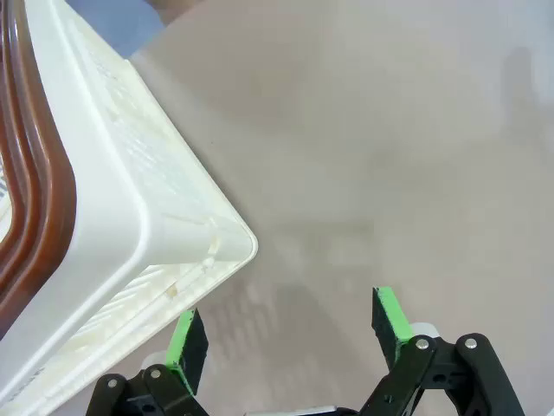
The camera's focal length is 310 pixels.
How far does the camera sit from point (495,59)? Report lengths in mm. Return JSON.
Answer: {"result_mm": 265}
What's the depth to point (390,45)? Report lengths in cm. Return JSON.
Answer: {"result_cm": 27.1}
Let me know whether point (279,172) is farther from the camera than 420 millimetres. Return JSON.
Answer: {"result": false}
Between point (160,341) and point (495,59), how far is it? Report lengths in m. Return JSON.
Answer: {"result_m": 0.449}
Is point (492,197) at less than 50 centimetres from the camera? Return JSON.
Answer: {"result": true}
